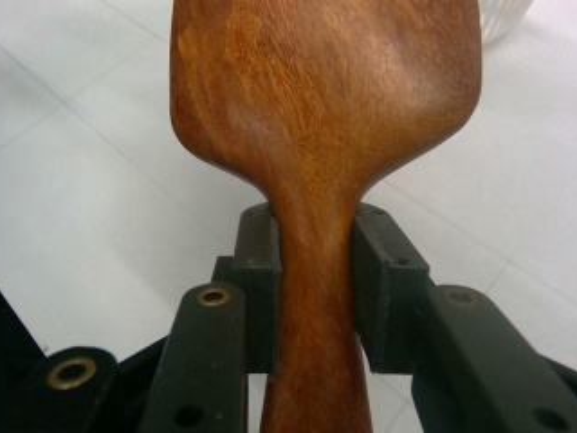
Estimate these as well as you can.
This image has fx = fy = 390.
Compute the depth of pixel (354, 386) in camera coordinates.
Roughly 8.1 cm
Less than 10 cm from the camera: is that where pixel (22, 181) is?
No
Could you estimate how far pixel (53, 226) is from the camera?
Roughly 24.1 cm
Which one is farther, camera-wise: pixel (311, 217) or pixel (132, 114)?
Pixel (132, 114)
